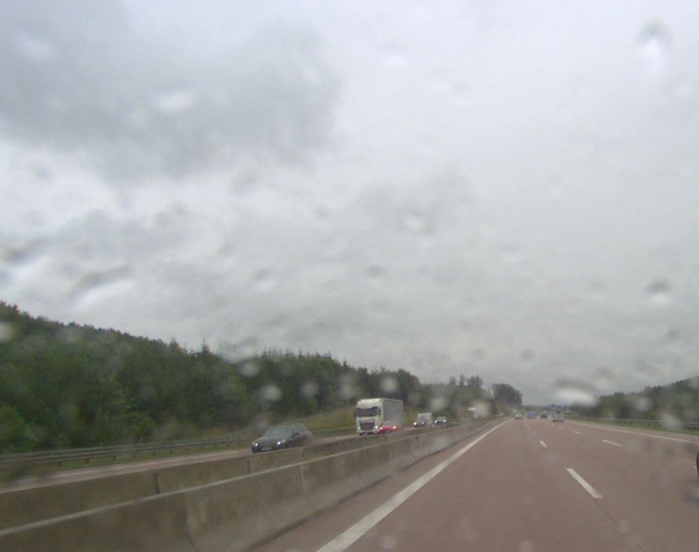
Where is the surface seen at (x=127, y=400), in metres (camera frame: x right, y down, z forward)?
(-20.48, 12.30, 67.35)

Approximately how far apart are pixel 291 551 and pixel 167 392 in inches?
2805

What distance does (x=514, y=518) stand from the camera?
331 inches

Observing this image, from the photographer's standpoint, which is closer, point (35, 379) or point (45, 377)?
point (35, 379)

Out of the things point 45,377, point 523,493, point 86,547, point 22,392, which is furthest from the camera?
point 45,377

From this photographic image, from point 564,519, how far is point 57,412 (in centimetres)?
5945

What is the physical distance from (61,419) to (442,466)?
159 feet

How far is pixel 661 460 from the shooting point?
56.7 ft

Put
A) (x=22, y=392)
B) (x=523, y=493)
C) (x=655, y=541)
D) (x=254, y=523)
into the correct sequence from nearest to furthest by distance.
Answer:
1. (x=655, y=541)
2. (x=254, y=523)
3. (x=523, y=493)
4. (x=22, y=392)

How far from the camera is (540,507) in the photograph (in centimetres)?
913

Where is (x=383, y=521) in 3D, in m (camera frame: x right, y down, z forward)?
(0.48, 3.38, 8.71)

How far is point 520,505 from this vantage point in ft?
30.9

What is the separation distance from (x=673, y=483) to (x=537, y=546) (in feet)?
22.3

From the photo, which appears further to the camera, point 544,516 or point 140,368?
point 140,368

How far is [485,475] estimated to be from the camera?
1486cm

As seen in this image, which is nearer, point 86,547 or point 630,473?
point 86,547

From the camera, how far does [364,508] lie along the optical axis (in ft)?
32.5

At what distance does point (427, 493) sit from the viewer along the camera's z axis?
11.6 metres

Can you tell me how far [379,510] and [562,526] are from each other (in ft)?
10.5

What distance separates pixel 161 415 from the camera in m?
72.8

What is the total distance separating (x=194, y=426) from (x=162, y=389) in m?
7.19

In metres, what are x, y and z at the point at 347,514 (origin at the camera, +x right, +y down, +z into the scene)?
(-0.03, 3.55, 9.54)

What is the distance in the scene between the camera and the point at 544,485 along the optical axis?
1217 centimetres
